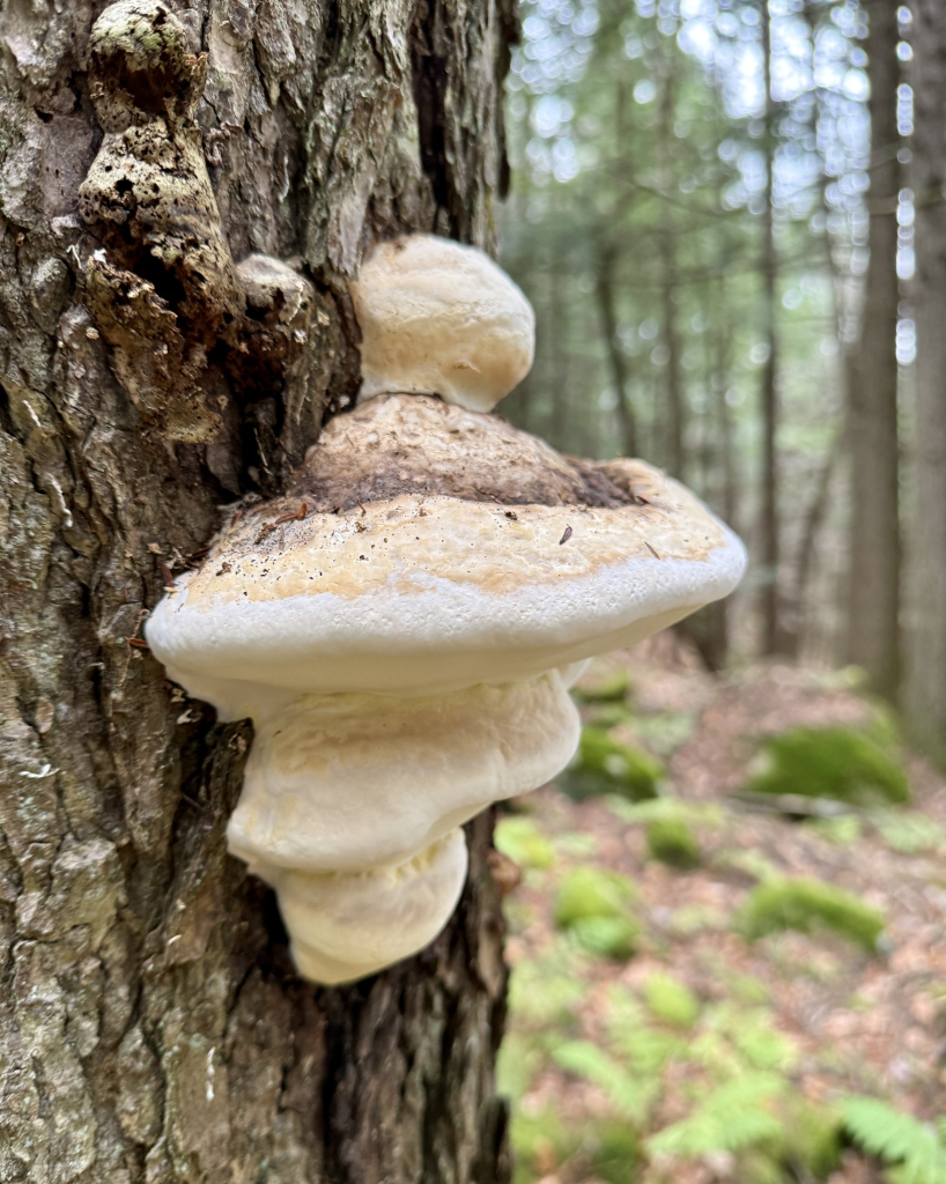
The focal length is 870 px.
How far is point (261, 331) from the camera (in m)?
0.274
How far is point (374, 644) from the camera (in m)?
0.222
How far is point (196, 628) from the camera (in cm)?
23.8
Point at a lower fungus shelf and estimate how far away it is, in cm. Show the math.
Location: (386, 809)
Opposite edges: (280, 897), (570, 671)
Size in the image = sqrt((570 - 280)**2 + (897 - 671)**2) = 368 px
Real size ~ 12.0 cm
Depth = focal length * real size / size in the image = 870 * 12.0 / 368 = 28.4 cm
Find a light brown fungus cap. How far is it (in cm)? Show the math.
Location: (441, 561)
Opposite edges: (156, 608), (719, 524)
Size in the image = sqrt((719 - 156)**2 + (608 - 524)**2) = 569 px
Real size ~ 16.1 cm
Depth = focal length * real size / size in the image = 870 * 16.1 / 569 = 24.6 cm
